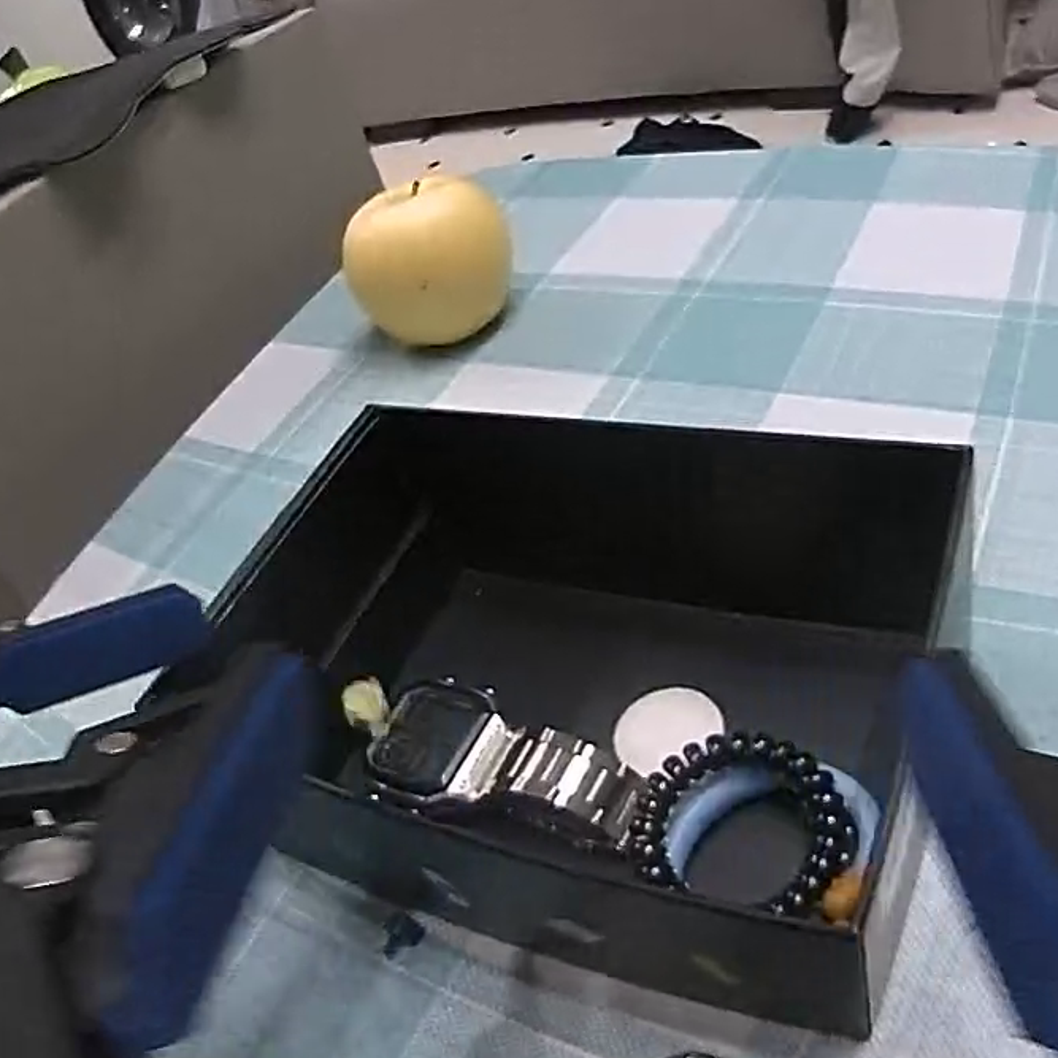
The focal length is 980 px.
In this image, the depth of the yellow apple located at (427, 251) is roughly 39.9 centimetres.
The picture puts the black box at a depth of 29.4 centimetres.
To fit around the yellow apple located at (427, 251), the fingers should spread 7.3 centimetres.
